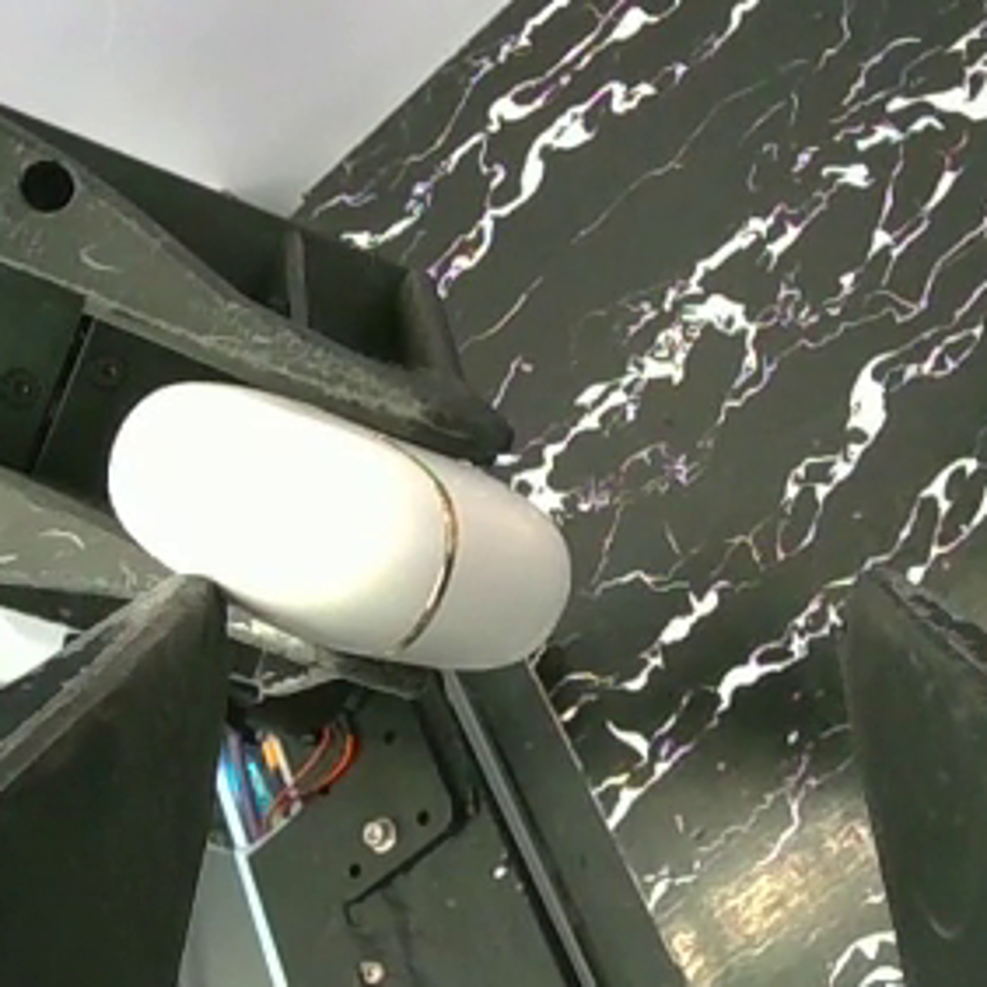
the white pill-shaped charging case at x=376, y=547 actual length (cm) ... 5.6
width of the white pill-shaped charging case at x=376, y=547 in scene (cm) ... 2.3
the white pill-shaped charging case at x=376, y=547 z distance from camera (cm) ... 14.3
